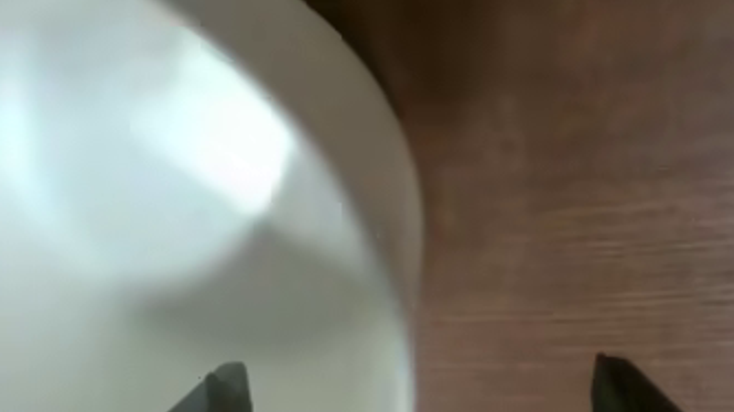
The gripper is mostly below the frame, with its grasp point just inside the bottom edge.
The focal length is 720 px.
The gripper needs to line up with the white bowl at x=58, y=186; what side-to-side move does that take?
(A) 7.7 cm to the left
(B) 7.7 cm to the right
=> (A)
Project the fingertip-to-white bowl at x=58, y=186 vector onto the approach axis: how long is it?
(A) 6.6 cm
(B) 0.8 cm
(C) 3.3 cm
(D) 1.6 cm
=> (A)
